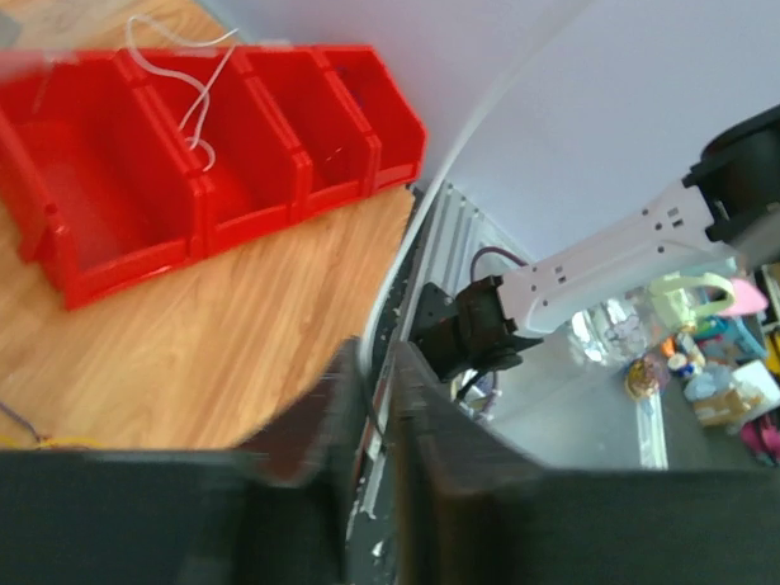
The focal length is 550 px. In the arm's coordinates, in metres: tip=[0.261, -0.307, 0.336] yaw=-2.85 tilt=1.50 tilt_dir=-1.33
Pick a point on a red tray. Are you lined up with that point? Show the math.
Red tray: pixel (122, 211)
Going straight down, the gripper lands at: (90, 529)
Error right in the image ≈ -0.046 m (measured in the arm's xy plane; from this camera angle, the point appears right of the landing spot)
Error up in the image ≈ 0.248 m
Image right, in the arm's axes = (cos(yaw), sin(yaw)) = (cos(-2.85), sin(-2.85)) = (-0.958, -0.287)
Image up, in the arm's axes = (-sin(yaw), cos(yaw)) = (0.287, -0.958)
Move = error right * image right + error up * image up = -0.046 * (-0.958, -0.287) + 0.248 * (0.287, -0.958) = (0.115, -0.224) m
Target = tip + move = (0.261, -0.307) + (0.115, -0.224) = (0.376, -0.531) m
Distance to move = sqrt(0.115^2 + (-0.224)^2) = 0.252 m
Lined up (within 0.02 m)? 0.252 >= 0.02, so no
